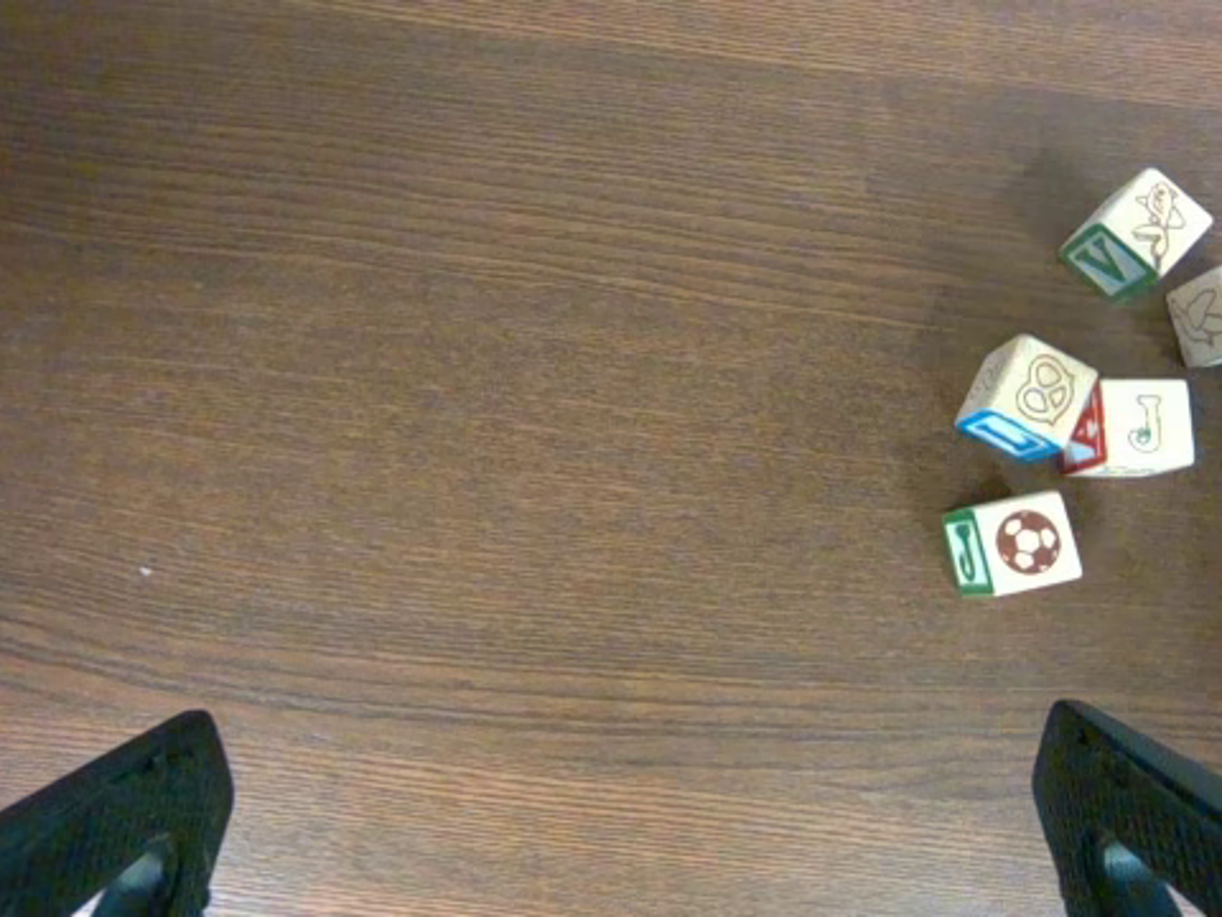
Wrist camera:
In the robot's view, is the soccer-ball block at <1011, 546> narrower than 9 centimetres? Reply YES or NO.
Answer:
YES.
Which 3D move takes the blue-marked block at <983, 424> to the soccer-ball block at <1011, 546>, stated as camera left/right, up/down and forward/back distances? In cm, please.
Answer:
Right: 0.0 centimetres / down: 4.1 centimetres / back: 2.2 centimetres.
